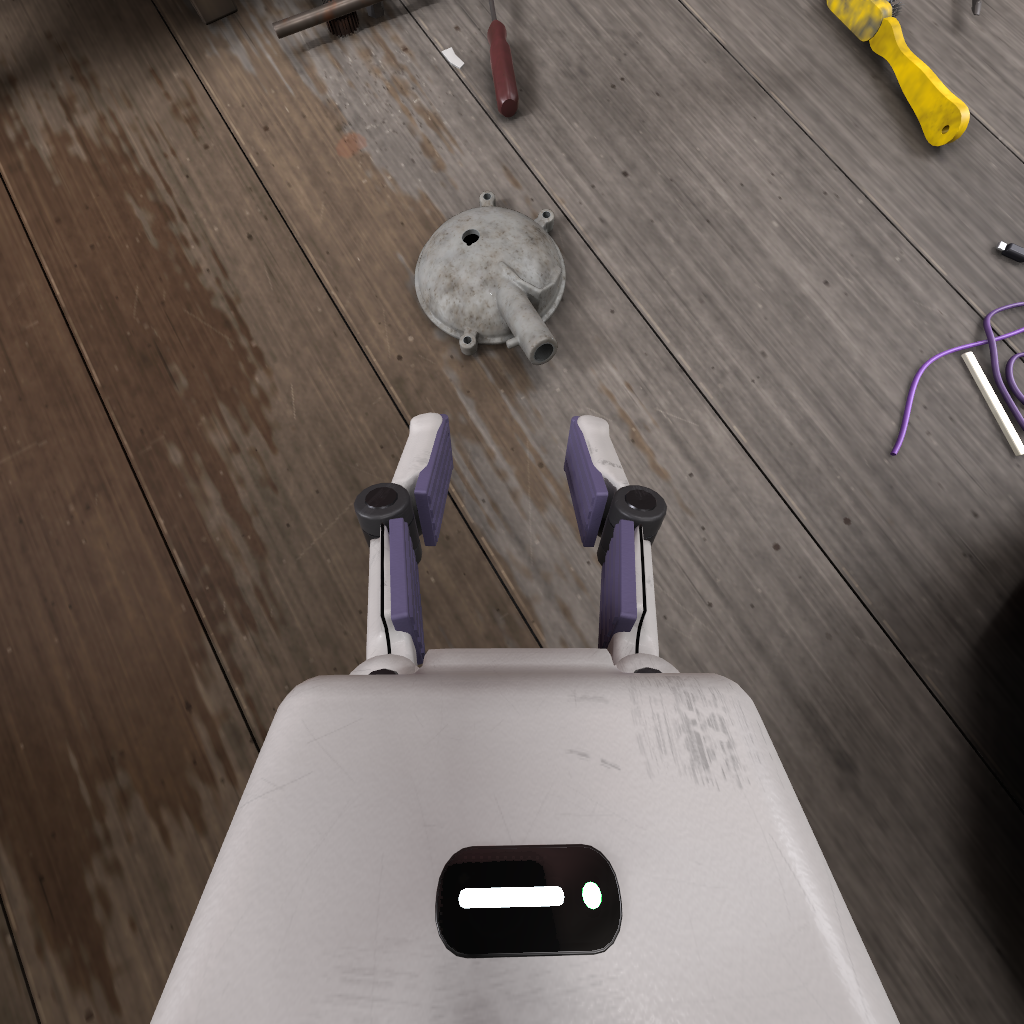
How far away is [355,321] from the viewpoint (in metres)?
0.34

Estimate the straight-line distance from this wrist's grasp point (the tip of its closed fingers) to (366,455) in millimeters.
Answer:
219

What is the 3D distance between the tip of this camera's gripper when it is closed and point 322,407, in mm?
259

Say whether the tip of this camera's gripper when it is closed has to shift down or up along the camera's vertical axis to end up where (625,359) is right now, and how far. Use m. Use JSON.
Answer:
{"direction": "up", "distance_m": 0.116}

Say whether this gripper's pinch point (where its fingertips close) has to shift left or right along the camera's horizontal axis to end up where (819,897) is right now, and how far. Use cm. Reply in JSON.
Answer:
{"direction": "right", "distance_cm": 3.3}

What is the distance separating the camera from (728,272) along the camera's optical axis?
0.34m

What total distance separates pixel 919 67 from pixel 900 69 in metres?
0.02

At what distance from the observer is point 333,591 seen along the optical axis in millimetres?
295

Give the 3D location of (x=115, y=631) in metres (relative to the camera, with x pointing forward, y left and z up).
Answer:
(0.292, 0.312, -0.094)

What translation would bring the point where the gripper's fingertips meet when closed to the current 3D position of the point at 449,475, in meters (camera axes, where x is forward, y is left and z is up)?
(0.005, 0.023, -0.004)

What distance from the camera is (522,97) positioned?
37.8 cm

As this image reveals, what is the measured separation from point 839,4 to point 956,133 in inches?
7.66

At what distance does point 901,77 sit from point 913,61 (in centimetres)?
1.1

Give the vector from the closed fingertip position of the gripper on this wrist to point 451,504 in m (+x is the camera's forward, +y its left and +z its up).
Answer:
(0.170, 0.049, -0.012)

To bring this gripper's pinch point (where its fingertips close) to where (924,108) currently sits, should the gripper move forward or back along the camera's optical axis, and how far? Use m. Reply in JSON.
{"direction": "forward", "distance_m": 0.222}

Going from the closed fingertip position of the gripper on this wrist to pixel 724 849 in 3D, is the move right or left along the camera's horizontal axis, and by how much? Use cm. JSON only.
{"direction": "right", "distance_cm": 2.5}

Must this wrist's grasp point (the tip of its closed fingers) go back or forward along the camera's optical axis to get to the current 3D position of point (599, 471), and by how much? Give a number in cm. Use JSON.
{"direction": "back", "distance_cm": 2.2}

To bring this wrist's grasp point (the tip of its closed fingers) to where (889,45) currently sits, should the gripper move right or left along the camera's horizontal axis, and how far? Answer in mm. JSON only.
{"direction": "right", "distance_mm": 374}

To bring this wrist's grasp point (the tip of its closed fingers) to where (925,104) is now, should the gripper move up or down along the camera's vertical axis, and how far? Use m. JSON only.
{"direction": "up", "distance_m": 0.373}

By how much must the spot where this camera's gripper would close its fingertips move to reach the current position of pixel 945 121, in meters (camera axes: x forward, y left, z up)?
(0.212, -0.406, 0.347)
